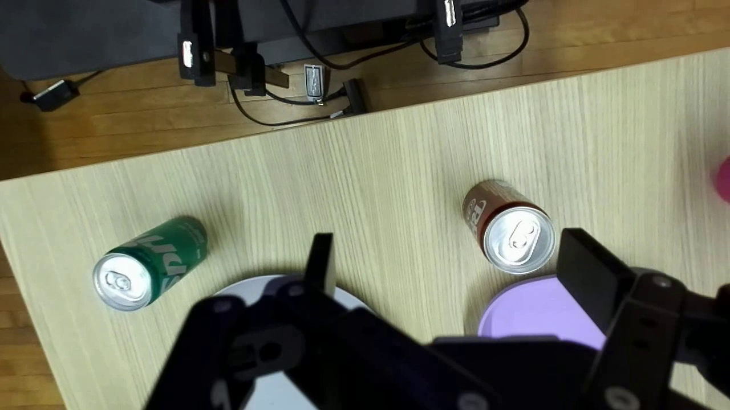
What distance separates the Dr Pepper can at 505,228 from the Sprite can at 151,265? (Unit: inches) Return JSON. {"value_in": 11.6}
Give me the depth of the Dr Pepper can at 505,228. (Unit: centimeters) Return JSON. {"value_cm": 32.3}
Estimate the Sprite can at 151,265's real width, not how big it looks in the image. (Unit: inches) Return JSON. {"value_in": 2.2}
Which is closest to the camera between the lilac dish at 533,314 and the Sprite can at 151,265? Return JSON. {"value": "Sprite can"}
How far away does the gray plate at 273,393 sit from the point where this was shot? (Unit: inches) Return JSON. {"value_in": 19.0}
